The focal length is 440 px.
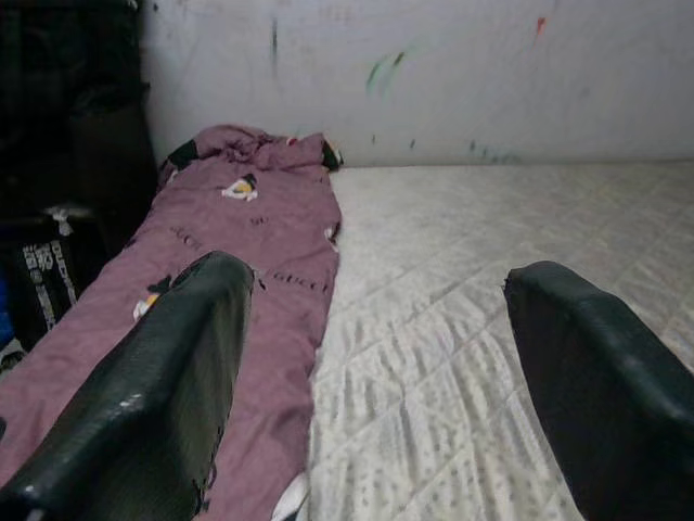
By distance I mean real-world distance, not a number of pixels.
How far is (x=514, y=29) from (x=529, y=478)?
1167mm

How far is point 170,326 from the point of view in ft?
0.22

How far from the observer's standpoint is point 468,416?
523mm

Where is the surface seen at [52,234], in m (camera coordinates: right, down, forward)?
(-0.729, -0.053, 1.079)

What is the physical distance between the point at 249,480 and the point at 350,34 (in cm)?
114.5

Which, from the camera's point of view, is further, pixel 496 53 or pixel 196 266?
pixel 496 53

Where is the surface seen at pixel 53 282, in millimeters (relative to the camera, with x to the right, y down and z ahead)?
(-755, 68, 1122)

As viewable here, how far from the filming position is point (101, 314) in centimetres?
69.4

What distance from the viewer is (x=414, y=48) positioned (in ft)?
4.02

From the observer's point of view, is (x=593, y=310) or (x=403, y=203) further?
(x=403, y=203)

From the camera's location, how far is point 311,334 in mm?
637

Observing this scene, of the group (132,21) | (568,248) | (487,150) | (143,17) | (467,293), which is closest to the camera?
(467,293)

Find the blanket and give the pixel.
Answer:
(233, 250)

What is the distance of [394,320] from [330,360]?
0.429ft

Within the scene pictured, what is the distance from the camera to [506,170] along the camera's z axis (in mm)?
1299

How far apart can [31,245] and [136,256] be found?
44.7cm

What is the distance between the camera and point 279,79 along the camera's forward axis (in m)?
1.26

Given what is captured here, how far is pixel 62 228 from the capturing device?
3.521ft
